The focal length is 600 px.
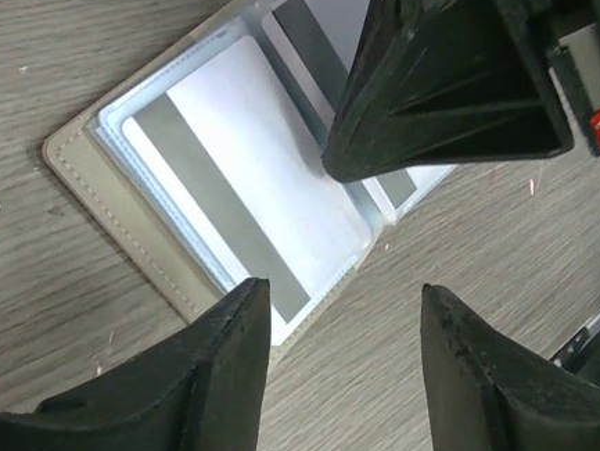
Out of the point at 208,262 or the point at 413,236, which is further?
the point at 413,236

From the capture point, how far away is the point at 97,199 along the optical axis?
17.8 cm

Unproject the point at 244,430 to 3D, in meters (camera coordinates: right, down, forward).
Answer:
(-0.010, 0.038, 0.112)

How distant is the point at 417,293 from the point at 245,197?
0.101 m

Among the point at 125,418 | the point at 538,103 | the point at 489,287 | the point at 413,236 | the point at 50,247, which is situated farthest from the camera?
the point at 489,287

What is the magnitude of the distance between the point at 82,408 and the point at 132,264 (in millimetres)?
115

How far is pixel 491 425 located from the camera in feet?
0.226

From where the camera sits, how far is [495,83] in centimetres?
15.7

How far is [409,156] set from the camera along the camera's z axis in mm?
190

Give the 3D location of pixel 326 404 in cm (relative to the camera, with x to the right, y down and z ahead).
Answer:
(1.0, 6.9, 23.1)

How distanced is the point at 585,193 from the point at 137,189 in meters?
0.271

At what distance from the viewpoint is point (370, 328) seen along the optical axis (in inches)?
9.61

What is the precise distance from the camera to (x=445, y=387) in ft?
0.332

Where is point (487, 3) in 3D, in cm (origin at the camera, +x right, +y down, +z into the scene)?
(4.4, -5.2, 13.7)

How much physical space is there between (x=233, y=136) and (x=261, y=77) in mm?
22

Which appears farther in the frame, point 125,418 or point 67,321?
point 67,321

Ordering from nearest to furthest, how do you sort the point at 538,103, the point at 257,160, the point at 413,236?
the point at 538,103 → the point at 257,160 → the point at 413,236

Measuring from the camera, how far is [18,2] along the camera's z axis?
169mm

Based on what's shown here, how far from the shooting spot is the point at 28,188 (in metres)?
0.170

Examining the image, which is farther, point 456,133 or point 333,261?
point 333,261

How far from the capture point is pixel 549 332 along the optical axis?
0.321 m

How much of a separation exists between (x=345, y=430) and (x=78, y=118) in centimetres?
15.1
